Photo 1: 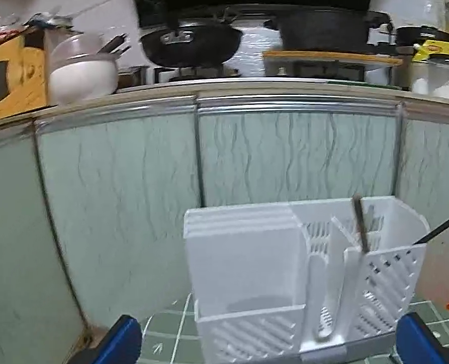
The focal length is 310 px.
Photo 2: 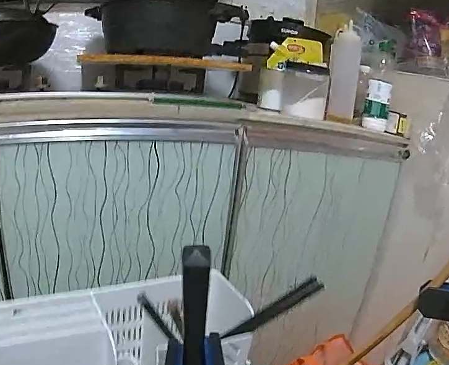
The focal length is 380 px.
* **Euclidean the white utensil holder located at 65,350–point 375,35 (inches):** 44.9
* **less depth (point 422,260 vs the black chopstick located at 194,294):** black chopstick located at 194,294
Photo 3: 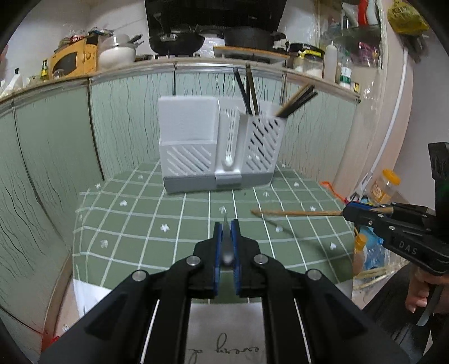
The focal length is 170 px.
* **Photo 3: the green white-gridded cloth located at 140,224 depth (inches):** 10.3
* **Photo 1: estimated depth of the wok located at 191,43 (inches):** 31.4
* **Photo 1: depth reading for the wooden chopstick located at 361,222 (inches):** 8.9
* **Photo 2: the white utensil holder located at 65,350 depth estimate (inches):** 10.2
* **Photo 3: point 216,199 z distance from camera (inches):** 13.2
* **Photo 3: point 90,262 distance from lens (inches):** 7.1
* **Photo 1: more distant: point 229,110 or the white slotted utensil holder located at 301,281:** point 229,110
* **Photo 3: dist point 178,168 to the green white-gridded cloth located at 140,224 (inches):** 4.8
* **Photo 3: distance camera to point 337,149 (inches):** 29.6
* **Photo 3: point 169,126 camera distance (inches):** 11.1
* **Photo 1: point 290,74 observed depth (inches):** 36.5
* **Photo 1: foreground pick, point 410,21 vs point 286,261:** point 286,261
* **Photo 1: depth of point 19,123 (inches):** 25.8
